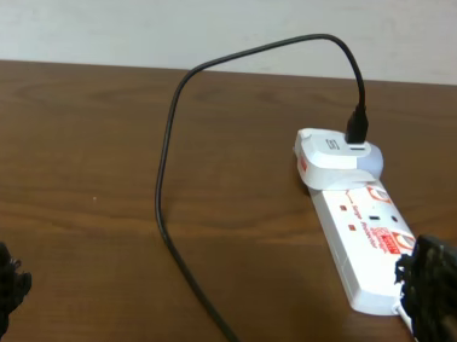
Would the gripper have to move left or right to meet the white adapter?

I'd say right.

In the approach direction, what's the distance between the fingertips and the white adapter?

About 6.5 inches.

